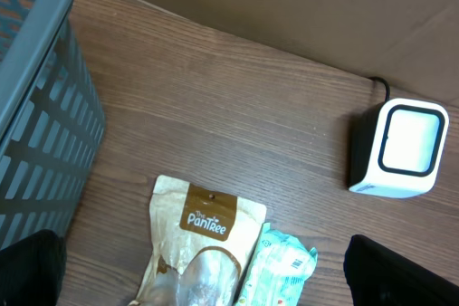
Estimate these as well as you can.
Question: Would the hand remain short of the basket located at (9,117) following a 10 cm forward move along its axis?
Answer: no

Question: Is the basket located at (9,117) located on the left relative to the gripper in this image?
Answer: yes

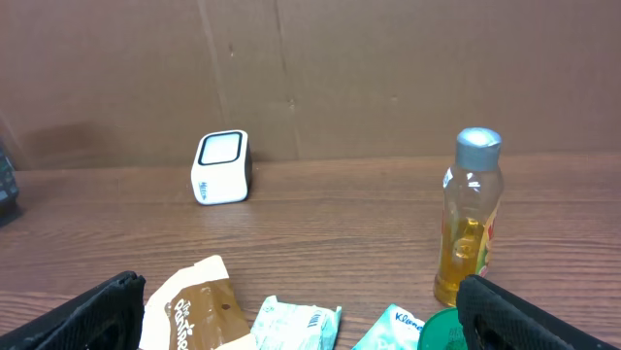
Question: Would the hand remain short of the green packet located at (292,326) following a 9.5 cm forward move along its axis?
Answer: yes

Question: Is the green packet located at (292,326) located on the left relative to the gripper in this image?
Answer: yes

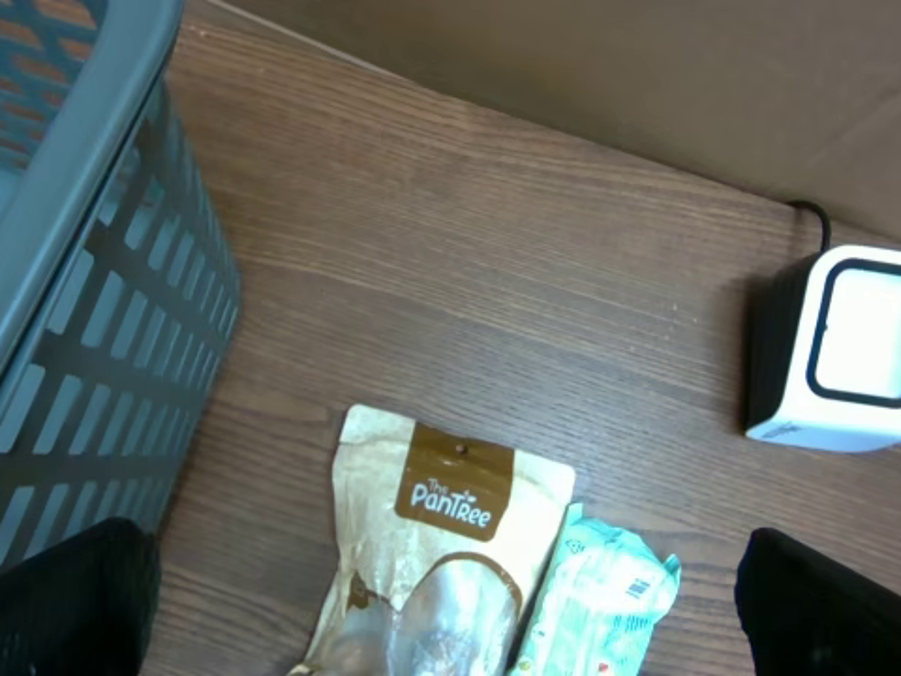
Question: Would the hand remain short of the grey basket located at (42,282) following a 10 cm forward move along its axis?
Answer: no

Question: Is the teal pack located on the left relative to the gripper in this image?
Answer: no

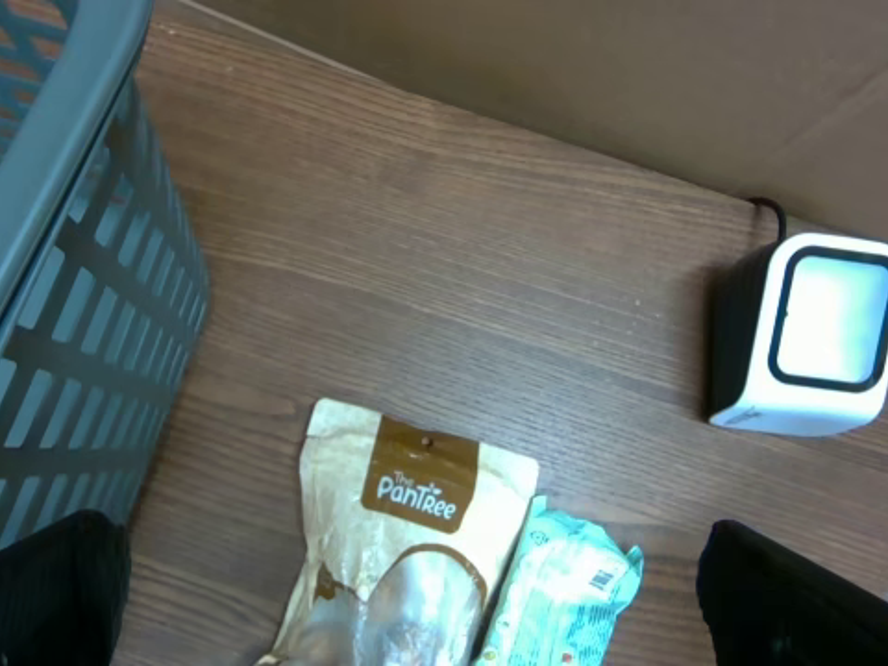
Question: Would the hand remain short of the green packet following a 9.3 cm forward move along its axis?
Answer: yes

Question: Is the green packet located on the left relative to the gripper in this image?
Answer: no

